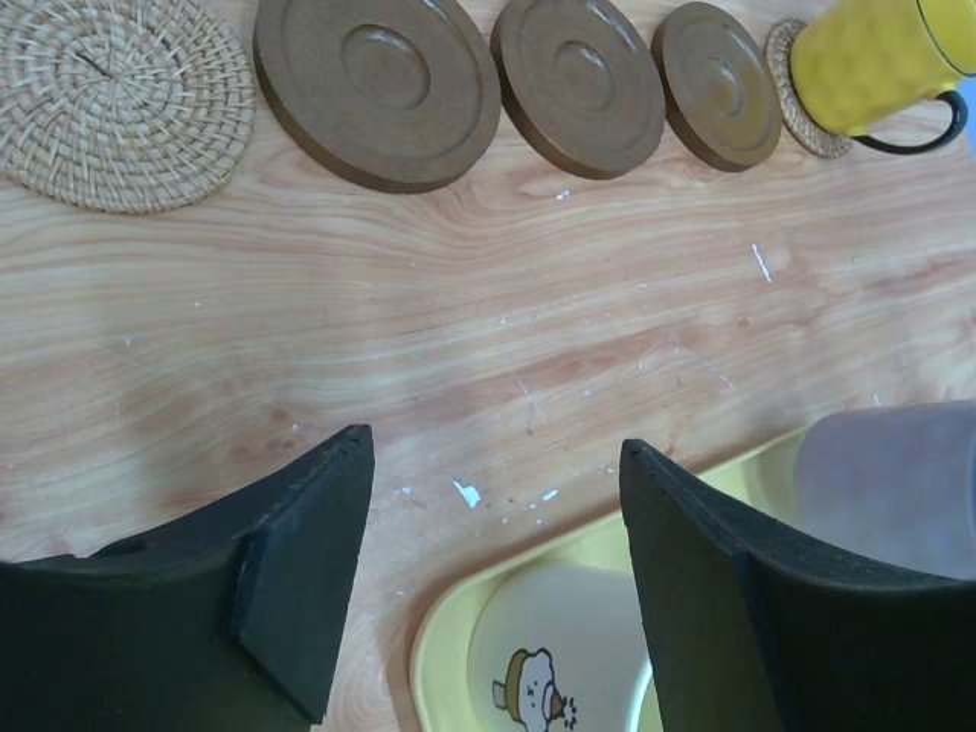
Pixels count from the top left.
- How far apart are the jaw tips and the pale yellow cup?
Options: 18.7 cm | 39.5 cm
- 39.5 cm
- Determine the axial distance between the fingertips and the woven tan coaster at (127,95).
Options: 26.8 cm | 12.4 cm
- 12.4 cm
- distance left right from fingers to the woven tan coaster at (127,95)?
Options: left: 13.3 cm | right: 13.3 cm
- left: 13.3 cm
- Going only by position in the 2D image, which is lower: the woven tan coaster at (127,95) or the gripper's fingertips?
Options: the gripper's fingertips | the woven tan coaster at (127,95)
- the gripper's fingertips
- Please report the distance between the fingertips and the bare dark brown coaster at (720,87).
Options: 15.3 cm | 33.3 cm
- 33.3 cm
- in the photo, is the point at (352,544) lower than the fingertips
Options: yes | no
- yes
